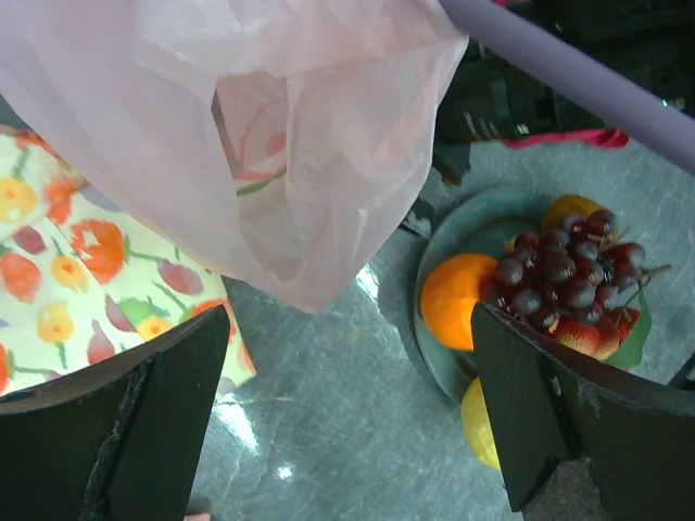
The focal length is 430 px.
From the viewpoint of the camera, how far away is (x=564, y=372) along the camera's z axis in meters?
0.090

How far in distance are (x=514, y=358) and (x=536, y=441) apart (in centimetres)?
2.1

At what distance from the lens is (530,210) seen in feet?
1.342

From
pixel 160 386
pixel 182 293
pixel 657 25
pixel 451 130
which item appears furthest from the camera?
pixel 182 293

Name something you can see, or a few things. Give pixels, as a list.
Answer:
- lemon (485, 421)

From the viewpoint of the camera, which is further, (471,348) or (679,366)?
(679,366)

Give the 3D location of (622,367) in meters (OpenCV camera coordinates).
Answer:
(0.216, 0.085, 0.338)

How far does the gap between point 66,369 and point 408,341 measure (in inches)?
10.50

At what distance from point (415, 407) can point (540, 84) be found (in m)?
0.302

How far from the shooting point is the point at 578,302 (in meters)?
0.292

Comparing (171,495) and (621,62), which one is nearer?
(171,495)

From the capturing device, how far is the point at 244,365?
333 millimetres

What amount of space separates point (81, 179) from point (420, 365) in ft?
1.011

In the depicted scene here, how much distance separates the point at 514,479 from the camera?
0.111 meters

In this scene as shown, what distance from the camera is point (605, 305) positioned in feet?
0.998

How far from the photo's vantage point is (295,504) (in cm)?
36.2

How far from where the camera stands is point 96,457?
0.073m

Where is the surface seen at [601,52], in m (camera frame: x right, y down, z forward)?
(0.093, -0.079, 0.158)
